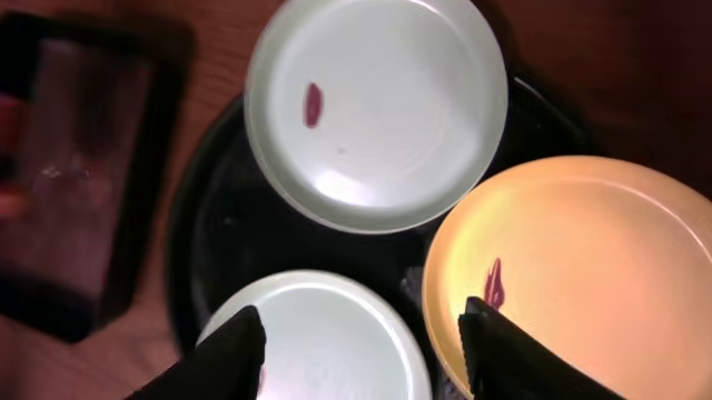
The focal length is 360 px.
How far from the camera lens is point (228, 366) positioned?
7.2 cm

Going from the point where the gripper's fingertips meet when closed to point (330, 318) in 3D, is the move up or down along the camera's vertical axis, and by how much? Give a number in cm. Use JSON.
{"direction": "down", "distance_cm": 5.9}

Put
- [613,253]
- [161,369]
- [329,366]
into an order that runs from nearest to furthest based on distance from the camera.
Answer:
[613,253] → [329,366] → [161,369]

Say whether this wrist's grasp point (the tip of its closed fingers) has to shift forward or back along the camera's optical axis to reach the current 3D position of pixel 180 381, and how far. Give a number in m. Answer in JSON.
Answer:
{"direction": "back", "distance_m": 0.035}

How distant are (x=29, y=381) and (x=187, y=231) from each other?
245 millimetres

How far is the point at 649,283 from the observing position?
8.97 inches

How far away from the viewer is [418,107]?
264 mm

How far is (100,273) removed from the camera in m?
0.34

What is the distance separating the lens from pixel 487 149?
9.64 inches

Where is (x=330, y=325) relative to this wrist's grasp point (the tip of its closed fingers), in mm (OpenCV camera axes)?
(-17, 64, 187)

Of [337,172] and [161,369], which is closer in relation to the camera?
[337,172]

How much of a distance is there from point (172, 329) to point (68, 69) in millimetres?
281

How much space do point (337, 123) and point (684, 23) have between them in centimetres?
24.7

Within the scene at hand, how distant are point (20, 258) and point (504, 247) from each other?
464 mm

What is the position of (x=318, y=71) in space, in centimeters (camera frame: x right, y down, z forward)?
(-2.6, -9.7, 27.5)

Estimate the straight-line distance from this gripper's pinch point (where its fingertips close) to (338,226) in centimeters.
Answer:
17.9

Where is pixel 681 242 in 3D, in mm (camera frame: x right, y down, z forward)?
(196, 26, 213)

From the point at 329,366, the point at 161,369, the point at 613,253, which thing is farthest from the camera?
the point at 161,369

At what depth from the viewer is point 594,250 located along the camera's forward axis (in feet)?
0.78

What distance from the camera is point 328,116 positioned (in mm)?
280

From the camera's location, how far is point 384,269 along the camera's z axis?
28.0 centimetres

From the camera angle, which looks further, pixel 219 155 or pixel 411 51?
pixel 219 155

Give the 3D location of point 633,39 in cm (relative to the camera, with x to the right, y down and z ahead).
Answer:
(19.6, -11.1, 25.0)

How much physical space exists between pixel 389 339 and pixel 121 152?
30.0 centimetres

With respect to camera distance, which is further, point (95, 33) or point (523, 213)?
point (95, 33)

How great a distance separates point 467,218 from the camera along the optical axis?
25.2cm

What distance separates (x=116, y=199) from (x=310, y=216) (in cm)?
20.6
